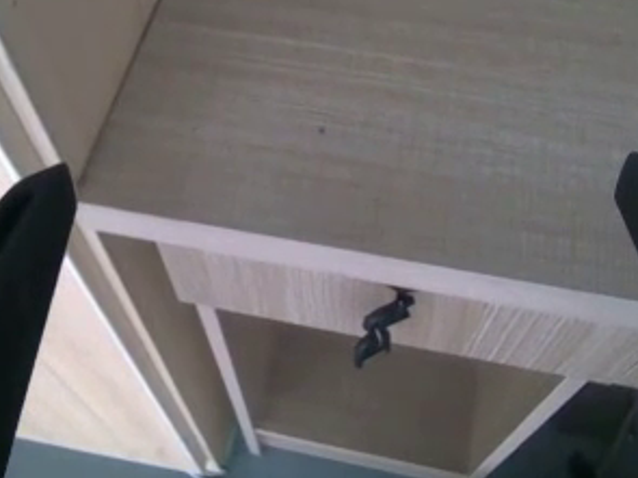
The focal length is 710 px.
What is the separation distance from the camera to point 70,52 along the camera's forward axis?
0.319 metres

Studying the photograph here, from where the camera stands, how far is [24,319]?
4.18 inches

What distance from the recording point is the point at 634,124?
380 millimetres

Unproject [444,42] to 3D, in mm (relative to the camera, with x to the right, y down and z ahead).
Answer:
(70, -111, 399)

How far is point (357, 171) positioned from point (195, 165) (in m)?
0.082

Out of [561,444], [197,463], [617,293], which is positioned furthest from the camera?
[561,444]

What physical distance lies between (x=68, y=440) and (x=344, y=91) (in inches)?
25.19

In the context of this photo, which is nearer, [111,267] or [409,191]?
[409,191]

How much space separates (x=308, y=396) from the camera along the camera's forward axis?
0.890m

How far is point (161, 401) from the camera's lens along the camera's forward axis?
2.040 feet

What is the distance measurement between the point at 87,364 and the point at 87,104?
276 millimetres

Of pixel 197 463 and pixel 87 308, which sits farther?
pixel 197 463

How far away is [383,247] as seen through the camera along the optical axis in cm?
33.9

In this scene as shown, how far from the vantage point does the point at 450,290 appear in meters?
0.357

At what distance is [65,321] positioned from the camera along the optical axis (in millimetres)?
475

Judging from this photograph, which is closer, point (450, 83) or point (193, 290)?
point (450, 83)

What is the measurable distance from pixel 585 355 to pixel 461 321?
0.078 metres

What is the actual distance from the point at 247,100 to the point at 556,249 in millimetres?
173

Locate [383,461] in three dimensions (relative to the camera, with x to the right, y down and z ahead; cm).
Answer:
(7.8, 27.2, 88.1)

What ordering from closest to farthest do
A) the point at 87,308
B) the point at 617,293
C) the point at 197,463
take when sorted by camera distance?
1. the point at 617,293
2. the point at 87,308
3. the point at 197,463

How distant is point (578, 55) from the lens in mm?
401

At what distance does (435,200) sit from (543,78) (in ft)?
0.339

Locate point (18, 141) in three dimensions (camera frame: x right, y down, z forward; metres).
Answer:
(-0.134, -0.043, 0.306)
